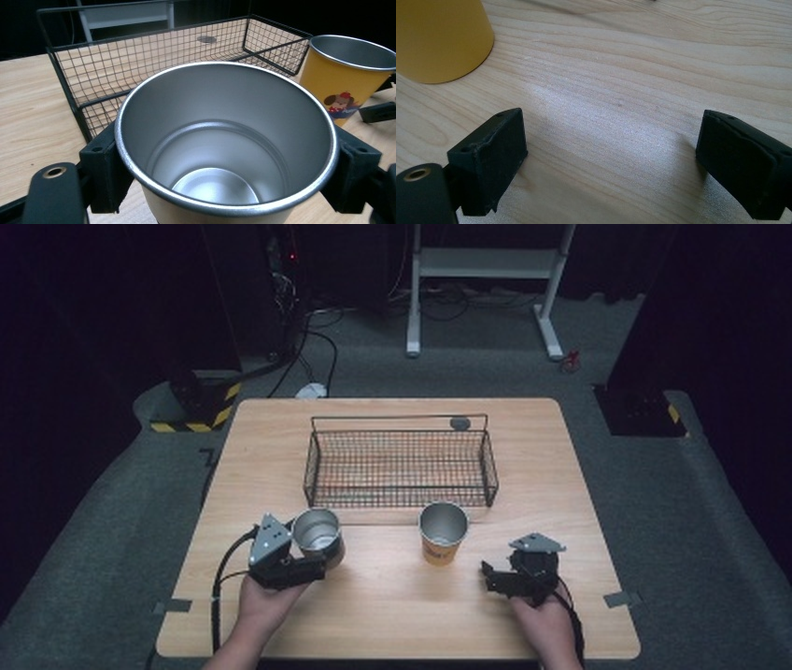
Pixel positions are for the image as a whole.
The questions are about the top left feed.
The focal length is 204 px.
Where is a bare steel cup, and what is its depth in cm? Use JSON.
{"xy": [224, 154], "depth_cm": 11.6}
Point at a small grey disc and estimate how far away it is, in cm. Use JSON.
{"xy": [206, 39], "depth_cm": 50.4}
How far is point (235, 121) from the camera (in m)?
0.104
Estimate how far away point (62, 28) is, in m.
1.311
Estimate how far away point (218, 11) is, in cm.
242.1
